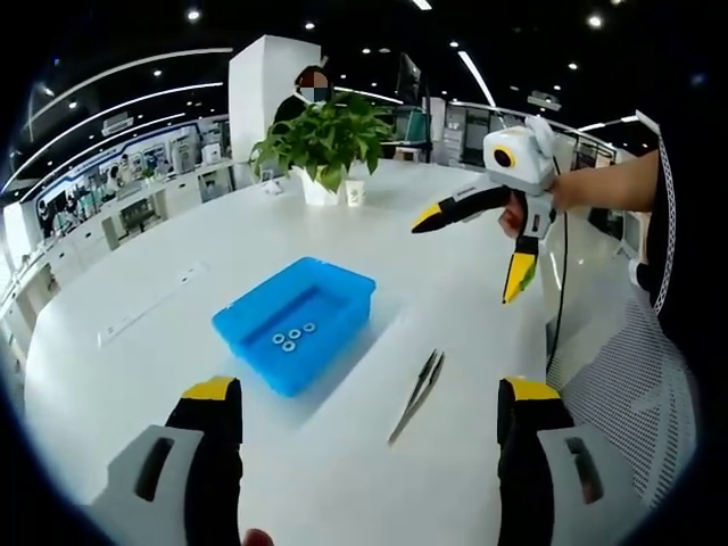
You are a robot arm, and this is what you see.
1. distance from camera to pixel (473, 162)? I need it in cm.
Looks like 500.6 cm.
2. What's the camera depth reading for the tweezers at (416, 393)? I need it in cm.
I'd estimate 21.8 cm.
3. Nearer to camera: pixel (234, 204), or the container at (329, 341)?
The container at (329, 341).
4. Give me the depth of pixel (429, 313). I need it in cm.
Depth: 31.8 cm.
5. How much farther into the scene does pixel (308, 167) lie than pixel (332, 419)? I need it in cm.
It's 35.0 cm farther away.
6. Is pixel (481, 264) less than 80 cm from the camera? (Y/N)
Y
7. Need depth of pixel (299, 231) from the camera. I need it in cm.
Close to 54.1 cm.
